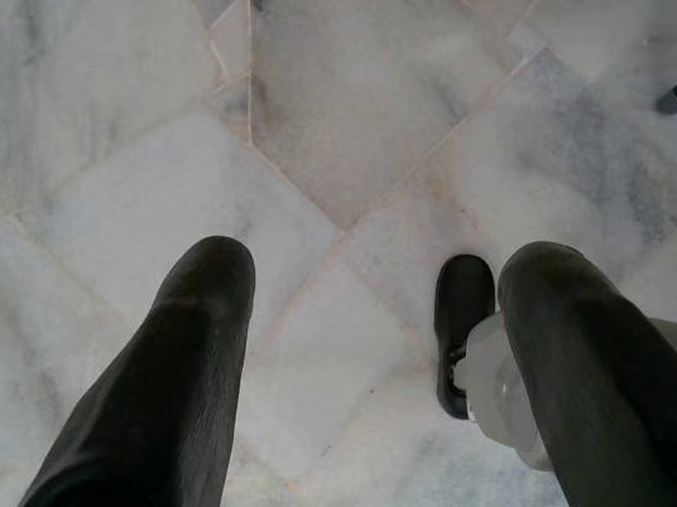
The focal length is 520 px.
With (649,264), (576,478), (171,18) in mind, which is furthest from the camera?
(171,18)

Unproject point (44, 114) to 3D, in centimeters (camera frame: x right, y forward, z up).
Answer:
(-40.4, 70.3, 19.2)

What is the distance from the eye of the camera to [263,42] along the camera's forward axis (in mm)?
667

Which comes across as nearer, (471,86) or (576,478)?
(576,478)

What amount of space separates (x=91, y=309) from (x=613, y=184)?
688 millimetres

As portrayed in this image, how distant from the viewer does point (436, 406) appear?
0.634 metres

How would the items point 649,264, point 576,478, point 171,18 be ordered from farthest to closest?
point 171,18, point 649,264, point 576,478

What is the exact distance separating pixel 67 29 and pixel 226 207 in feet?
1.108

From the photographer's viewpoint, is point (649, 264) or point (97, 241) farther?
point (97, 241)

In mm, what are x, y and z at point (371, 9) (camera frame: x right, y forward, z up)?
(42, 653, 314)

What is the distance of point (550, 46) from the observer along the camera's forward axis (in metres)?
0.630

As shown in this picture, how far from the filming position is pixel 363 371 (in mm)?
645

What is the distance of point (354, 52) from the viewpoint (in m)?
0.655

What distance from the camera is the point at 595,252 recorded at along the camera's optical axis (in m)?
0.623

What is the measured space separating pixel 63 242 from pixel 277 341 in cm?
32.2

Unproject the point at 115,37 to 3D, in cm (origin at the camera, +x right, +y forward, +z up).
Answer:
(-30.3, 69.2, 29.4)

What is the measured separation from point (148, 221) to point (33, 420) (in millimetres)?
316

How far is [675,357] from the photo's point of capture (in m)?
0.066

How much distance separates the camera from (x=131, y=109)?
0.687 metres

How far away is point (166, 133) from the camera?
68.0 centimetres

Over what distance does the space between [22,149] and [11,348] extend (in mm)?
275

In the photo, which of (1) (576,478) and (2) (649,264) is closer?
(1) (576,478)

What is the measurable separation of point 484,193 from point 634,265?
20.0 centimetres
